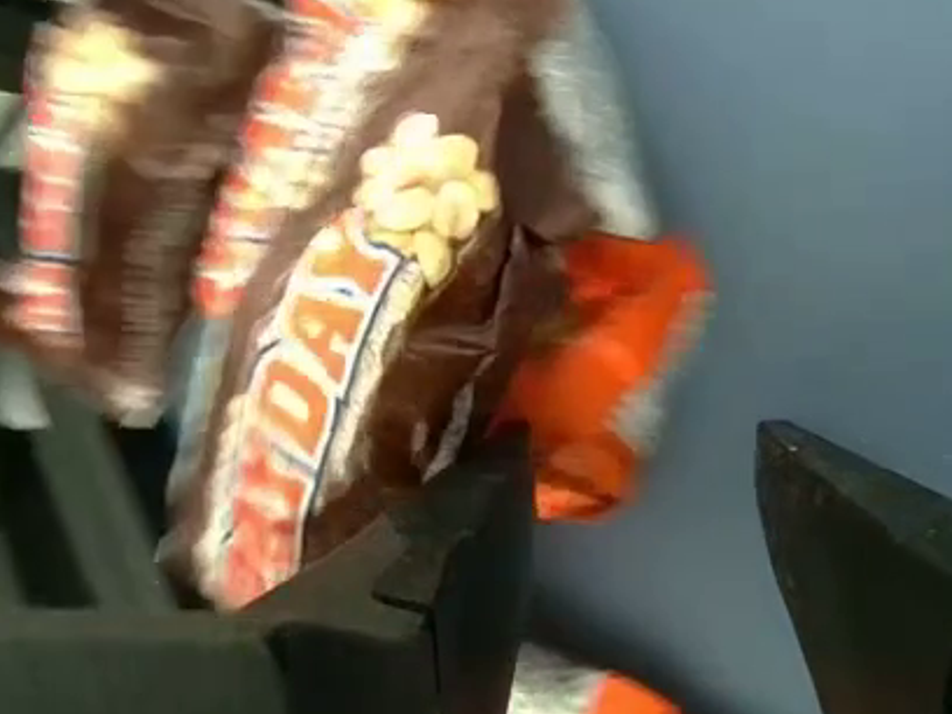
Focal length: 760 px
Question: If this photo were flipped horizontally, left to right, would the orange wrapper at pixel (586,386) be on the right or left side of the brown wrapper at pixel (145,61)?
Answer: Left.

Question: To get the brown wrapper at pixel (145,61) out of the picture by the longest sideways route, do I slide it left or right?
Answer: Right.

